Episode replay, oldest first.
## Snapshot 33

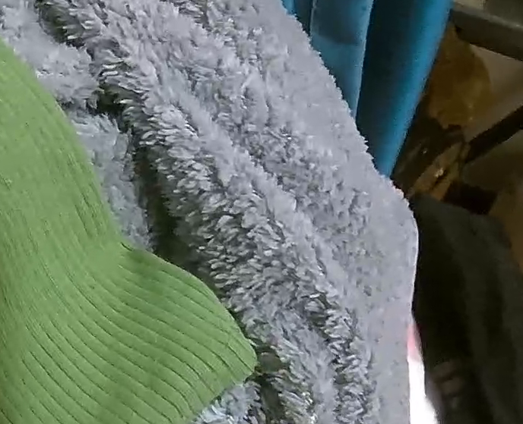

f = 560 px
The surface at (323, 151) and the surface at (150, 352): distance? 0.089m
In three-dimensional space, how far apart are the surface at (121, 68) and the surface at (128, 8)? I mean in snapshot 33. 0.019m
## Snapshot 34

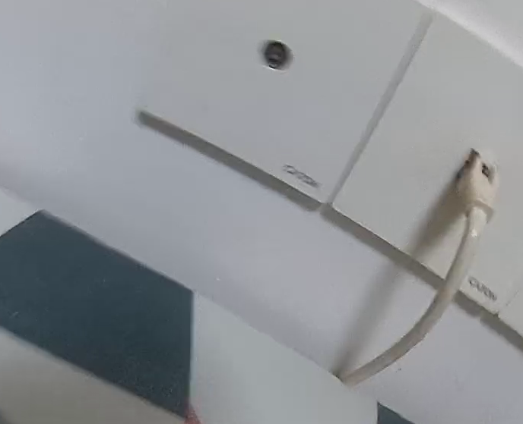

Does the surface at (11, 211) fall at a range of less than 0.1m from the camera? No
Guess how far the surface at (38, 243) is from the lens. 0.226m
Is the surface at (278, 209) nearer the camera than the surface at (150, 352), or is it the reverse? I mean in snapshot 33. The surface at (150, 352)
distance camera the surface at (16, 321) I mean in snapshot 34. 0.186m
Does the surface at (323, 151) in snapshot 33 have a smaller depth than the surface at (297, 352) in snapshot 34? Yes
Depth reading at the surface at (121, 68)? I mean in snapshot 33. 0.148m
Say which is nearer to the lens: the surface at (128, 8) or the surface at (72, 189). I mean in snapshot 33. The surface at (72, 189)
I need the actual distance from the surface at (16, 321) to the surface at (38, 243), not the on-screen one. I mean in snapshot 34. 0.048m
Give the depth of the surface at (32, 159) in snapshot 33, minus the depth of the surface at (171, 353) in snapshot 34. -0.096m
